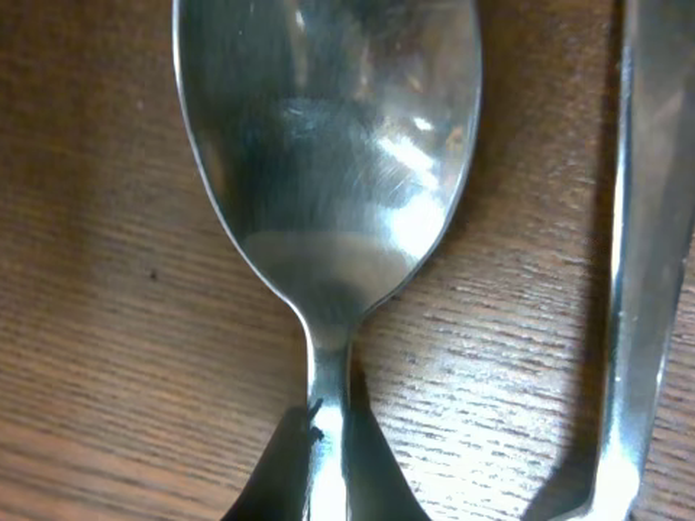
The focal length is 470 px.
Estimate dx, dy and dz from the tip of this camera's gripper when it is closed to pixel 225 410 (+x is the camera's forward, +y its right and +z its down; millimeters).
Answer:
(3, -21, -3)

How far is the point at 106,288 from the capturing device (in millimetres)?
91

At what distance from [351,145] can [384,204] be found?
11 millimetres

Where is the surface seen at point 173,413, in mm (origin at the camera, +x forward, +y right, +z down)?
(99, -38, 33)

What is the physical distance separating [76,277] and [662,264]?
4.25 inches

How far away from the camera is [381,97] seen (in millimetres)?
73

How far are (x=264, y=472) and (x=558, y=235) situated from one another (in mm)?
61

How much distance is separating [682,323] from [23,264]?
12.5 centimetres

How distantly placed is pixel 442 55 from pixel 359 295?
1.62 inches

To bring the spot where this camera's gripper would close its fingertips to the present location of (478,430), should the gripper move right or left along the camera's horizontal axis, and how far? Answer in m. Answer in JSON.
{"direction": "right", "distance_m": 0.031}

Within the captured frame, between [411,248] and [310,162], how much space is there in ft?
0.073

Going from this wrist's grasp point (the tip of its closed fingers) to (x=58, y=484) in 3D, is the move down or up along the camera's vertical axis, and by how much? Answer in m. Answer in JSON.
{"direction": "down", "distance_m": 0.019}

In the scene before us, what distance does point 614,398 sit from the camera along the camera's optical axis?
0.090m

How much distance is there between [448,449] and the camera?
0.098m

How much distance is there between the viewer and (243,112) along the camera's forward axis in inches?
2.94

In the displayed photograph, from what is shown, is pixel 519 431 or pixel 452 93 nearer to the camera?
pixel 452 93

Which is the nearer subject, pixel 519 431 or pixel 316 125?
pixel 316 125

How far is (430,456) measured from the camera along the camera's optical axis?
0.099m

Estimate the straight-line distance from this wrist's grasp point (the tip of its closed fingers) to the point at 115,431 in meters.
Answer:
0.048

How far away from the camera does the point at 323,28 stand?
70 mm

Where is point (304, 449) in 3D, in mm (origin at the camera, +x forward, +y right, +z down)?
(78, -7, 32)

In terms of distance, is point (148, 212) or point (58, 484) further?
point (58, 484)

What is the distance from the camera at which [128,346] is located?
3.72 inches

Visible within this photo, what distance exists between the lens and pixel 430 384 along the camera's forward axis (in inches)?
3.65

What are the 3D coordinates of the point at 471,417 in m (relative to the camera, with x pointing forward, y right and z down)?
(0.095, 0.025, 0.031)
